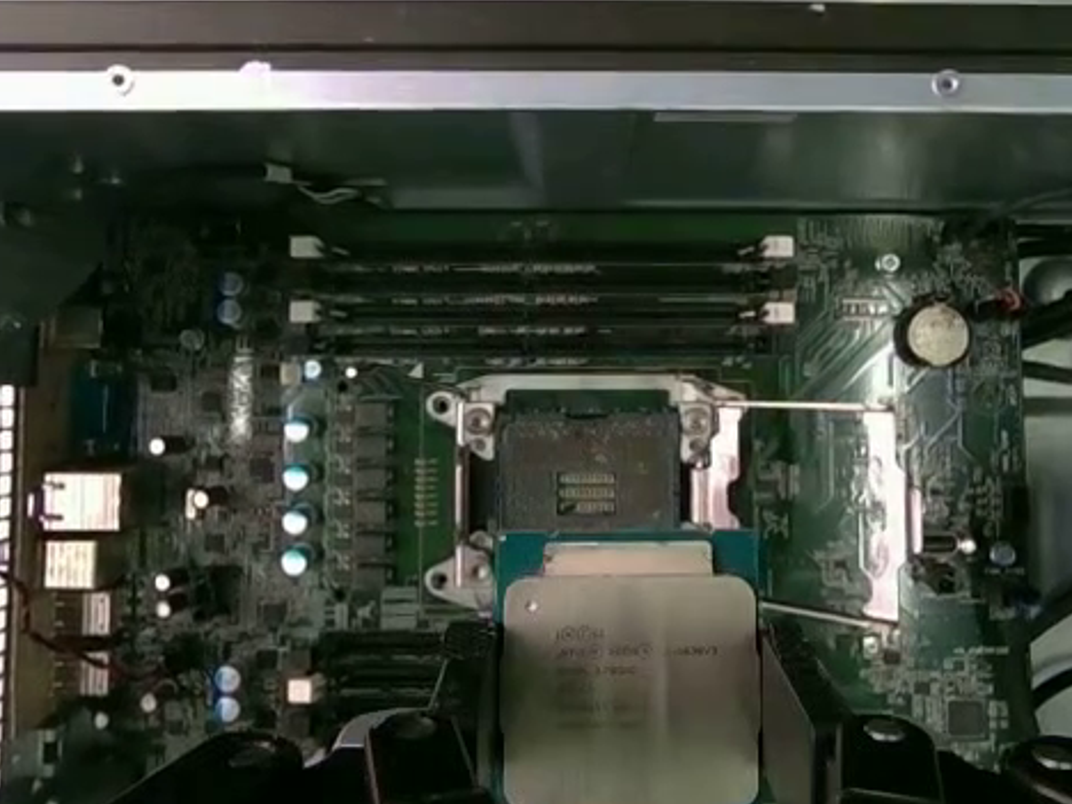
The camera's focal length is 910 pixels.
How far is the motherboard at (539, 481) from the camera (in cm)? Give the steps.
Physical size ≈ 30.1 cm
Edge pixels: (46, 481), (1022, 481)
Size in pixels = 1022 − 46 = 976 px
Distance = focal length × physical size ÷ size in pixels = 910 × 30.1 ÷ 976 = 28.1 cm
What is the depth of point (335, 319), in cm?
29.2
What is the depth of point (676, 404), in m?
0.29
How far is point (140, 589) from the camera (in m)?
0.29
